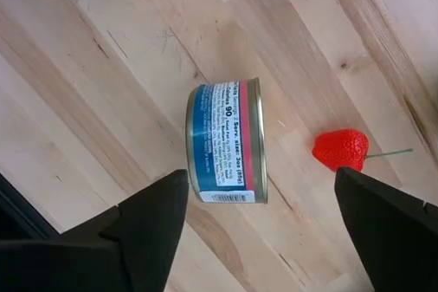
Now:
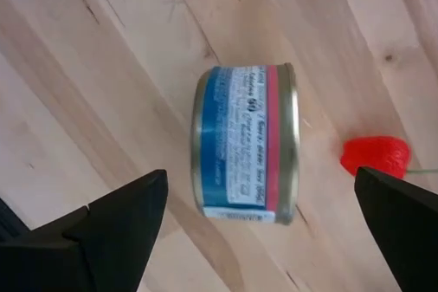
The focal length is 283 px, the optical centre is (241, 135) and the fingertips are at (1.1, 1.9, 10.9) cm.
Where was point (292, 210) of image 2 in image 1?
[265, 187]
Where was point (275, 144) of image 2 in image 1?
[247, 138]
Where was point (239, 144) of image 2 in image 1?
[221, 140]
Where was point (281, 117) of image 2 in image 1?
[250, 118]
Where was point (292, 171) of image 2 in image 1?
[261, 156]
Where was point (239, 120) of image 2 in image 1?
[220, 122]
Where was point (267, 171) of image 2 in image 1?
[243, 158]
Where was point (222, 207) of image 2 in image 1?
[214, 190]
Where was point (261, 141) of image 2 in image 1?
[237, 137]
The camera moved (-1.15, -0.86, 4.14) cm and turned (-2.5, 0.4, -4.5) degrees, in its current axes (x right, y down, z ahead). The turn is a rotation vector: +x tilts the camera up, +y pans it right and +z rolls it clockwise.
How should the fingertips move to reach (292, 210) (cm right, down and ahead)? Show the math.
In image 1: (265, 187)
Lens distortion: small
Corrected for the turn = (265, 187) rotated by (2.5, -0.4, 4.5) degrees = (259, 176)
Disparity in y = 176 − 210 = -34 px
Pixels from centre = 176 − 135 = 41 px
Depth = (focal length × move down − pixels from centre × move ahead) / disparity = (283 × (-0.86) − 41 × 4.14) / (-34) = (-243.38 − 169.74) / (-34) = -413.12 / (-34) = 12.2 cm
Right of the camera = (x − centre x) × depth / focal length = (292 − 241) × 12.2 / 283 = 2.2 cm
Down from the camera = (y − centre y) × depth / focal length = (210 − 135) × 12.2 / 283 = 3.2 cm
Offset = (right, down, depth) − fingertips = (2.2, 3.2, 12.2) − (1.1, 1.9, 10.9) = (1.1, 1.3, 1.3) cm
Between the fingers? maybe
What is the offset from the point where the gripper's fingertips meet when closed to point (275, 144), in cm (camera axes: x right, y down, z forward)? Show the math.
In image 1: (247, 138)
Lens distortion: small
Corrected for the turn = (247, 138) rotated by (2.5, -0.4, 4.5) degrees = (245, 126)
Disparity in x = 245 − 275 = -30 px
Pixels from centre = 245 − 241 = 4 px
Depth = (focal length × move right − pixels from centre × move ahead) / disparity = (283 × (-1.15) − 4 × 4.14) / (-30) = (-325.45 − 16.56) / (-30) = -342.01 / (-30) = 11.4 cm
Right of the camera = (x − centre x) × depth / focal length = (275 − 241) × 11.4 / 283 = 1.4 cm
Down from the camera = (y − centre y) × depth / focal length = (144 − 135) × 11.4 / 283 = 0.4 cm
Offset = (right, down, depth) − fingertips = (1.4, 0.4, 11.4) − (1.1, 1.9, 10.9) = (0.3, -1.5, 0.5) cm
Between the fingers? maybe
